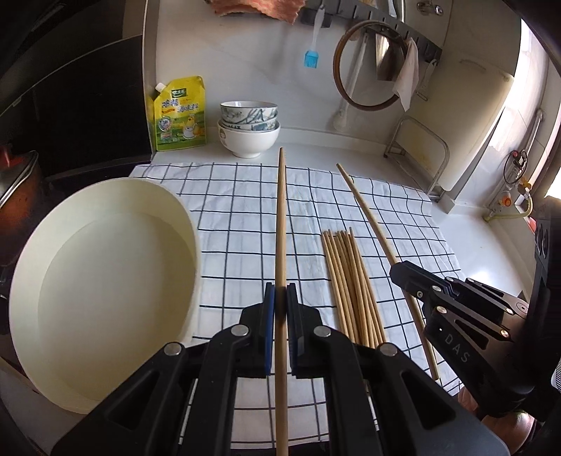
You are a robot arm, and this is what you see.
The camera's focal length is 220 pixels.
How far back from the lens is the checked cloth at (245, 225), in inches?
Maybe 12.4 in.

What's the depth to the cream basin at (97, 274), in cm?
The depth is 19.2 cm.

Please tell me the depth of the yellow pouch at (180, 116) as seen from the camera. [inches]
It's about 15.7 in away.

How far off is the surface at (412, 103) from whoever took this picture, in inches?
Looks like 17.4 in.

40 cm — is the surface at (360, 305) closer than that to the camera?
yep

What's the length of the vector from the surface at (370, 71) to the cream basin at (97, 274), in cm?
Roughly 67.4 cm in a straight line.

